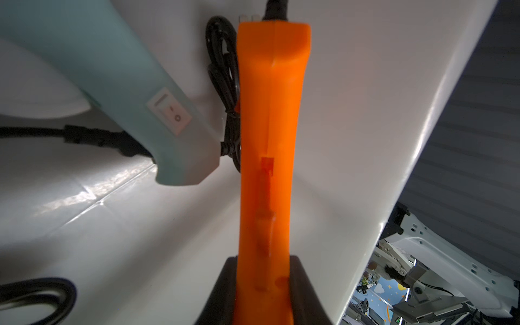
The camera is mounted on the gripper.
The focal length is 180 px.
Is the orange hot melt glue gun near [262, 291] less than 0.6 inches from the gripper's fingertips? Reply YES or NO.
NO

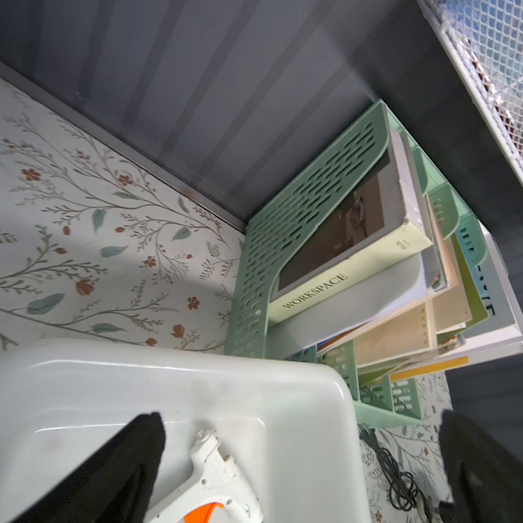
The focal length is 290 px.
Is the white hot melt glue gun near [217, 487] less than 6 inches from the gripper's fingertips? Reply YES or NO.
NO

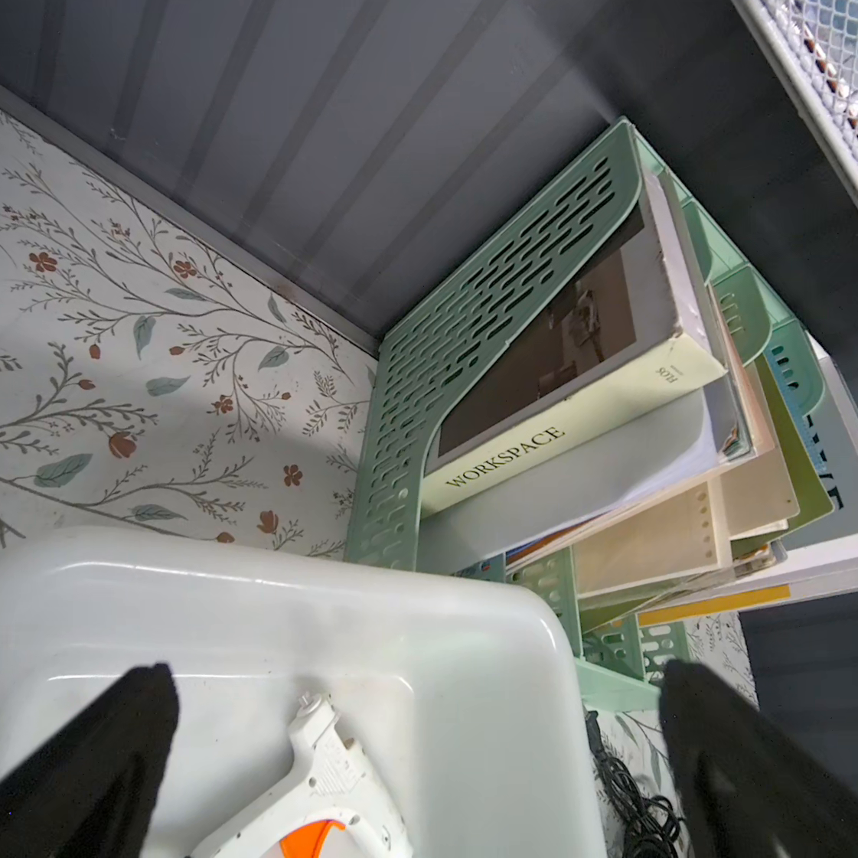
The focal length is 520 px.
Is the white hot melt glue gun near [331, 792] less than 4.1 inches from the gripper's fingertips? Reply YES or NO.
NO

